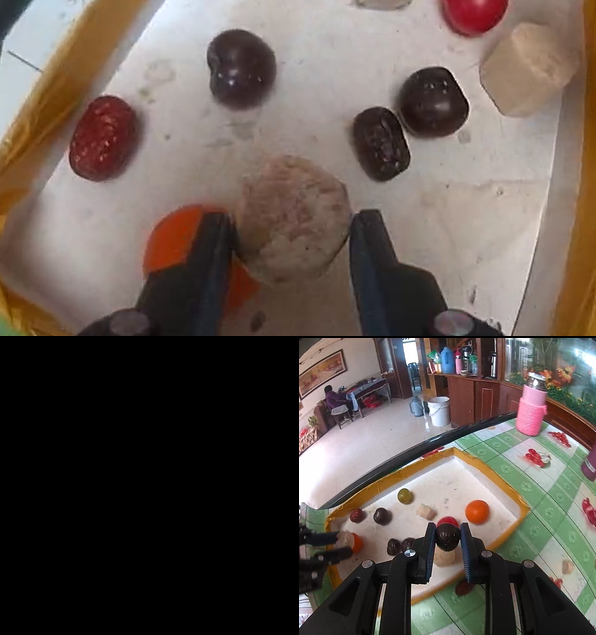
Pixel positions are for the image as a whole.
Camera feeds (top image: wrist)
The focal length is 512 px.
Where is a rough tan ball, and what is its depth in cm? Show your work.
Pixel: (293, 229)
Edge pixels: (282, 156), (304, 276)
Apparent size = sqrt((304 - 282)^2 + (276 - 156)^2) = 122 px
Actual size ≈ 3.0 cm
Distance from the camera = focal length * actual size / apparent size = 512 * 3.0 / 122 = 12.6 cm
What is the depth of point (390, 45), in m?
0.215
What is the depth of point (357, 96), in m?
0.201
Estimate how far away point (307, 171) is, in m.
0.125
